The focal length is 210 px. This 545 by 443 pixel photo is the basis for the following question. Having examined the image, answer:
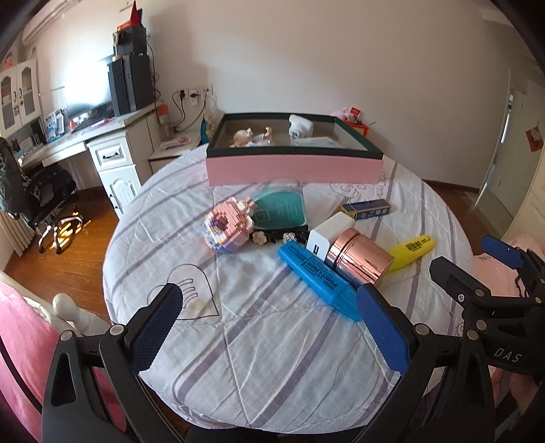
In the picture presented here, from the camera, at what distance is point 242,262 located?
0.658ft

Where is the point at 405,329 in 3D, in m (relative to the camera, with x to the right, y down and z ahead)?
(0.055, 0.042, 0.062)

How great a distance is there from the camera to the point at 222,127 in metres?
0.414

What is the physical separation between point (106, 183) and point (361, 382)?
4.567ft

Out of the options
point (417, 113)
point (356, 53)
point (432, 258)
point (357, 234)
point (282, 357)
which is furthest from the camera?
point (417, 113)

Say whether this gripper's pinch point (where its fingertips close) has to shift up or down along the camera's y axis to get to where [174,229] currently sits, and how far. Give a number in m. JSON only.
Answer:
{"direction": "up", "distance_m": 0.029}

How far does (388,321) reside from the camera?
0.232ft

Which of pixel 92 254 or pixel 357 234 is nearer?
pixel 357 234

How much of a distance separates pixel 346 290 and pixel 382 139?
1.763 m

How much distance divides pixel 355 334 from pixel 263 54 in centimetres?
149.1

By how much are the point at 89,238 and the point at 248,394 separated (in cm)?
167.7

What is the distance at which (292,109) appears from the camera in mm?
1308

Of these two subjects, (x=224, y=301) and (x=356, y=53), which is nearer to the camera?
(x=224, y=301)

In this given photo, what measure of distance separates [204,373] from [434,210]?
15.16 inches

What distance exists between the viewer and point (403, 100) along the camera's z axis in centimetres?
122.3

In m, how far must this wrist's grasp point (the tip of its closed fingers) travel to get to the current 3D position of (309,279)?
0.060

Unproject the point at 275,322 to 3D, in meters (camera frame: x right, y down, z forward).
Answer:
(0.006, 0.078, 0.155)

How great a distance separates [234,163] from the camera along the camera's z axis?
0.289 m

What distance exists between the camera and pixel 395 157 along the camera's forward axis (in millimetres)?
1583

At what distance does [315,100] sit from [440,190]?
5.783 ft

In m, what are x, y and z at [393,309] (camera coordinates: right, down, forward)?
(0.057, 0.038, 0.076)

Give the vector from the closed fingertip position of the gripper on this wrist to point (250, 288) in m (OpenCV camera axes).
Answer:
(-0.015, 0.022, 0.048)

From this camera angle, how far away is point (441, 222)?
248 mm

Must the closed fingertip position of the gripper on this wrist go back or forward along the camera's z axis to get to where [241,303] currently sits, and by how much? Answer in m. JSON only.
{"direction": "forward", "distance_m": 0.037}

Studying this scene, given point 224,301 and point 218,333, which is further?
point 224,301

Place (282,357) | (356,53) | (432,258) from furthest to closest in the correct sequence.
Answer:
1. (356,53)
2. (432,258)
3. (282,357)

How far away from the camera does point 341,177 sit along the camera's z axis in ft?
1.028
